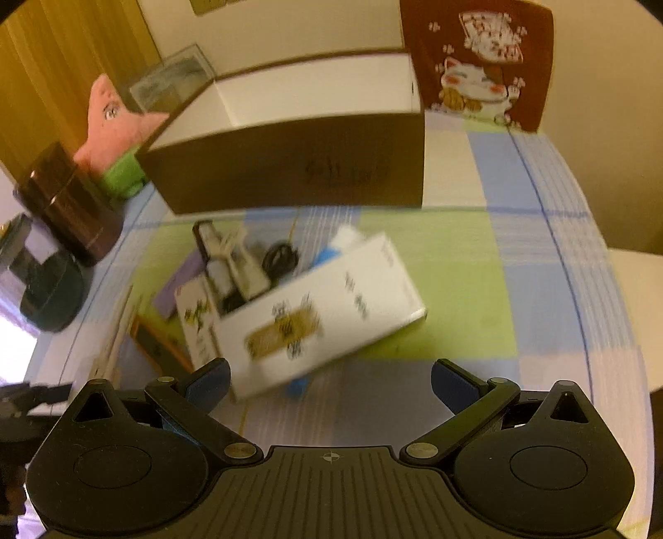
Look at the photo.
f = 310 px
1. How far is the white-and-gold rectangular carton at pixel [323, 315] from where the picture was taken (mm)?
~193mm.
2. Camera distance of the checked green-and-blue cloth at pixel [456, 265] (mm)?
~282mm.
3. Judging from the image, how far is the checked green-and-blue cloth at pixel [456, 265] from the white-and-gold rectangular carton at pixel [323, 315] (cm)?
~16cm.
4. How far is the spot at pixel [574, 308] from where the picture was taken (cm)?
~23cm.
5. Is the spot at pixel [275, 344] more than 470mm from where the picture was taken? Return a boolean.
False
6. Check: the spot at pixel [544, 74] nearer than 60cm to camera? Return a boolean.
True
